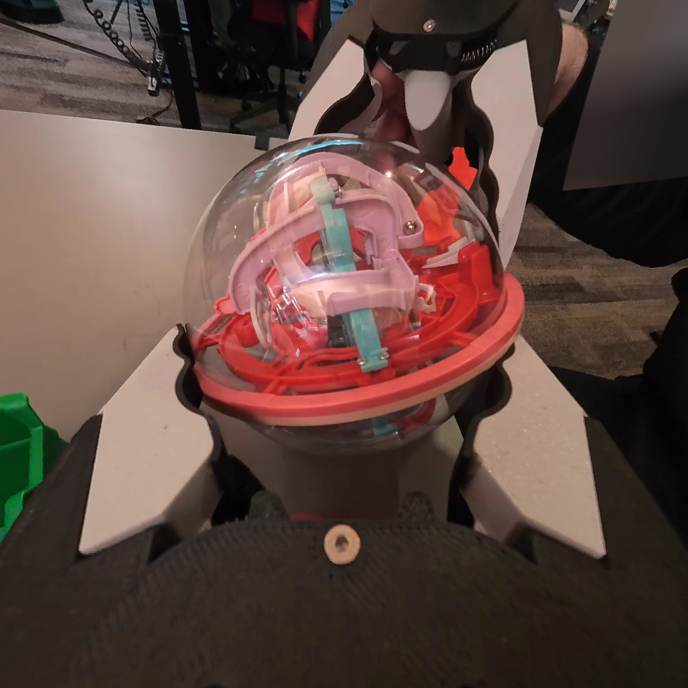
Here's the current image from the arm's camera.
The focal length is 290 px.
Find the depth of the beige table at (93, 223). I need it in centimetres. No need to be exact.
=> approximately 28 cm
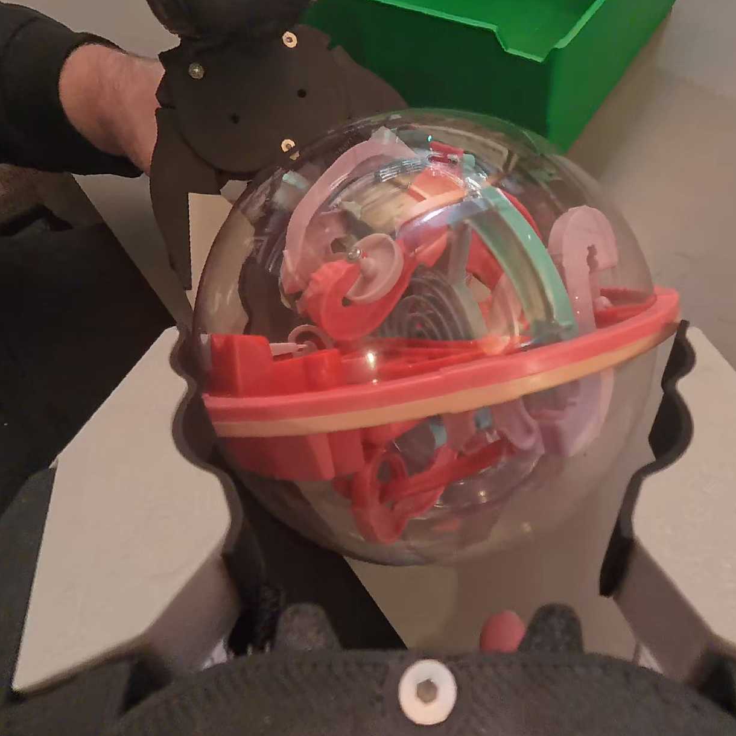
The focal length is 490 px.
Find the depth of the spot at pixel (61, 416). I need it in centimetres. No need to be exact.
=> approximately 34 cm
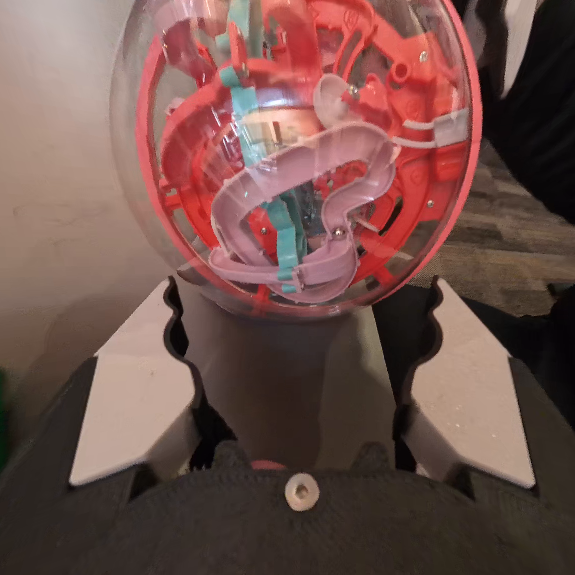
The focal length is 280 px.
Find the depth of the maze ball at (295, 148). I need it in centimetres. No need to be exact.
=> approximately 9 cm
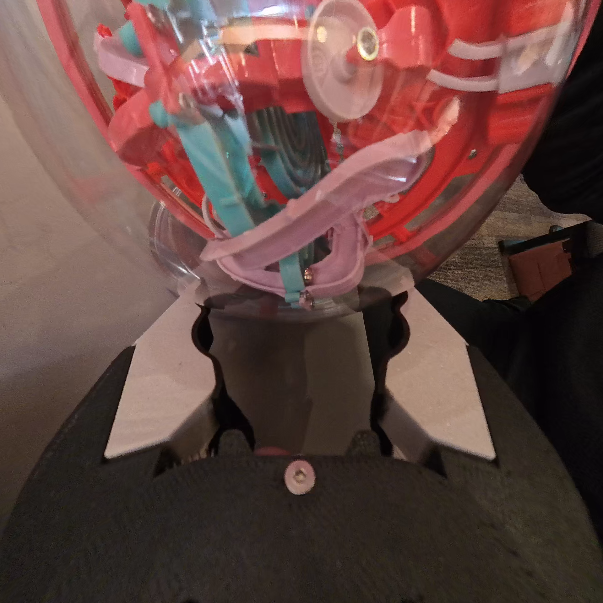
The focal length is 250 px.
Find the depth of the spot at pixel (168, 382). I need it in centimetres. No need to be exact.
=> approximately 7 cm
